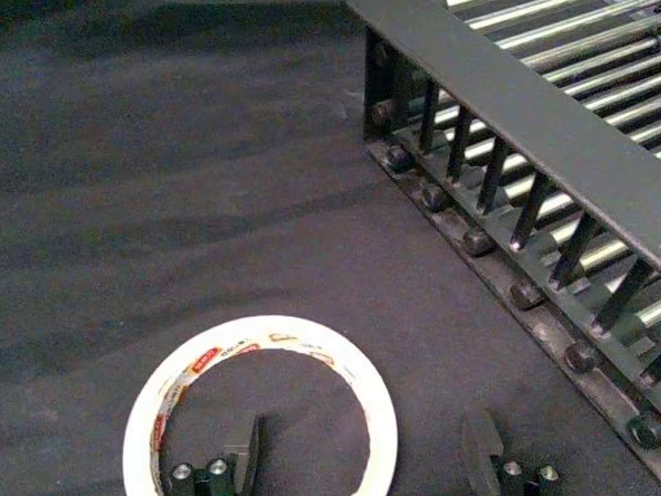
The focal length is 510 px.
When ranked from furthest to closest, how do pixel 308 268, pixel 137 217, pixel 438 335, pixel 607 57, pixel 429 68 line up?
pixel 607 57 > pixel 137 217 > pixel 308 268 > pixel 438 335 > pixel 429 68

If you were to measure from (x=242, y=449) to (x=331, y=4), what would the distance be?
350mm

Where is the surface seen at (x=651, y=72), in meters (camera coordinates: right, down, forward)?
(0.195, -0.107, 0.309)

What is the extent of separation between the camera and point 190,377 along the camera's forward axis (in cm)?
19.0

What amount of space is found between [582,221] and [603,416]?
7.2cm

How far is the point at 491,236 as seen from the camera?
0.690ft

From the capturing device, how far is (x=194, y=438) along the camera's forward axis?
17.7 cm

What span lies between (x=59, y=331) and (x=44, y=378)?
21 millimetres

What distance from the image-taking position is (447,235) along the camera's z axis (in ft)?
0.763

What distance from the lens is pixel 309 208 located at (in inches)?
9.94

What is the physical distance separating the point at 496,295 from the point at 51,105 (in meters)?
0.290

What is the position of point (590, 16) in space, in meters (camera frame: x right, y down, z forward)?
(0.148, -0.132, 0.292)

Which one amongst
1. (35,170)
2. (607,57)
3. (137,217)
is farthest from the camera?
(607,57)

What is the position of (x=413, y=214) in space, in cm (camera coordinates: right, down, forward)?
(4.0, -1.6, 24.7)

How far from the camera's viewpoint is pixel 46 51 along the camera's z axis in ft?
1.221

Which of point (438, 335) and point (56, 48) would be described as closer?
point (438, 335)

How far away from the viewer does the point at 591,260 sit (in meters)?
0.203

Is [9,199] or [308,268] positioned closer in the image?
[308,268]

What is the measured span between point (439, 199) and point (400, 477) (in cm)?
12.3

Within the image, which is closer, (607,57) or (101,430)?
(101,430)

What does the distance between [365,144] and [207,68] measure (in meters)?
0.136

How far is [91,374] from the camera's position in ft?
0.648

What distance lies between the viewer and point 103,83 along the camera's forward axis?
33.9 cm
